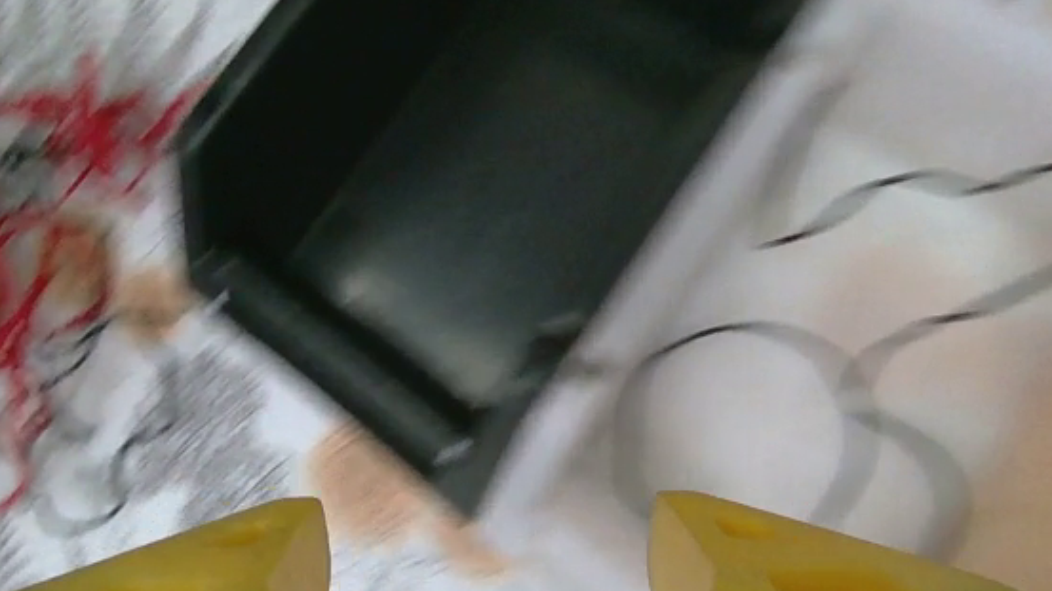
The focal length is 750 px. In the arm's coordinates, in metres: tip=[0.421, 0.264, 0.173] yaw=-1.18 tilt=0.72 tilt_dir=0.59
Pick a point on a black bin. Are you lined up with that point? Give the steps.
Black bin: pixel (438, 152)
Going straight down, the gripper lands at: (553, 489)
Error right in the image ≈ -0.041 m
Error up in the image ≈ 0.112 m
Image right, in the arm's axes = (cos(yaw), sin(yaw)) = (cos(-1.18), sin(-1.18)) = (0.381, -0.925)
Image up, in the arm's axes = (-sin(yaw), cos(yaw)) = (0.925, 0.381)
Move = error right * image right + error up * image up = -0.041 * (0.381, -0.925) + 0.112 * (0.925, 0.381) = (0.088, 0.081) m
Goal = tip + move = (0.421, 0.264) + (0.088, 0.081) = (0.509, 0.345) m
Distance to move = sqrt(0.088^2 + 0.081^2) = 0.120 m
Lined up (within 0.02 m)? 0.120 >= 0.02, so no
